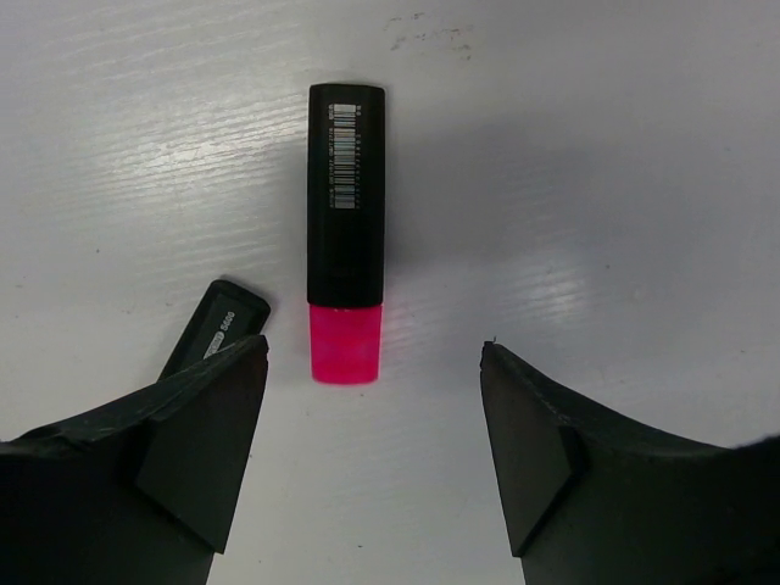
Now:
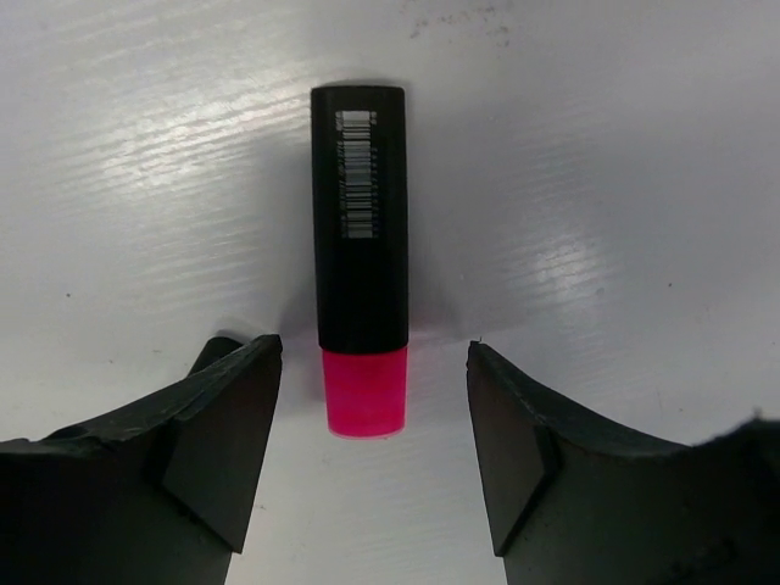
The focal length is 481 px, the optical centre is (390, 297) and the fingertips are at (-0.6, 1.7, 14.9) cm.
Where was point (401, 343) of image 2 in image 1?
[378, 300]
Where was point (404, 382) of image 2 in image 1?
[378, 334]
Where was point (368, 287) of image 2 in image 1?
[350, 249]
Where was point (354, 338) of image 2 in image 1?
[336, 293]
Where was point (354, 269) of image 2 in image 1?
[338, 234]
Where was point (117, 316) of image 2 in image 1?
[136, 272]
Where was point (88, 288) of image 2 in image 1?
[110, 249]
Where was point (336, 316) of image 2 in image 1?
[323, 273]
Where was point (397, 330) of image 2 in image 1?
[374, 288]
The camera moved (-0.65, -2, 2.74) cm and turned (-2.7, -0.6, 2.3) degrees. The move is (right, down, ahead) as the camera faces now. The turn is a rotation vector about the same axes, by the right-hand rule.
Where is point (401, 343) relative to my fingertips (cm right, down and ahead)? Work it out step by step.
In image 1: (378, 300)
Lens distortion: small
With the camera's turn undone = (378, 300) rotated by (2.7, 0.6, -2.3) degrees = (383, 278)
Shift in y = 278 - 343 = -65 px
Pixels from centre = 278 - 297 = -19 px
Depth = (focal length * move down - pixels from centre * move ahead) / shift = (481 * (-2) - (-19) * 2.74) / (-65) = (-962 - (-52.06)) / (-65) = -909.94 / (-65) = 14.0 cm
Right of the camera = (x - centre x) * depth / focal length = (401 - 390) * 14.0 / 481 = 0.3 cm
Down from the camera = (y - centre y) * depth / focal length = (343 - 297) * 14.0 / 481 = 1.3 cm
Offset = (right, down, depth) - fingertips = (0.3, 1.3, 14.0) - (-0.6, 1.7, 14.9) = (0.9, -0.4, -0.9) cm
Between the fingers? yes
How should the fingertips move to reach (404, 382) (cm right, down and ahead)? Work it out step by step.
In image 1: (378, 334)
Lens distortion: small
With the camera's turn undone = (378, 334) rotated by (2.7, 0.6, -2.3) degrees = (384, 312)
Shift in y = 312 - 382 = -70 px
Pixels from centre = 312 - 297 = 15 px
Depth = (focal length * move down - pixels from centre * move ahead) / shift = (481 * (-2) - 15 * 2.74) / (-70) = (-962 - 41.1) / (-70) = -1003.1 / (-70) = 14.3 cm
Right of the camera = (x - centre x) * depth / focal length = (404 - 390) * 14.3 / 481 = 0.4 cm
Down from the camera = (y - centre y) * depth / focal length = (382 - 297) * 14.3 / 481 = 2.5 cm
Offset = (right, down, depth) - fingertips = (0.4, 2.5, 14.3) - (-0.6, 1.7, 14.9) = (1.0, 0.8, -0.6) cm
Between the fingers? yes
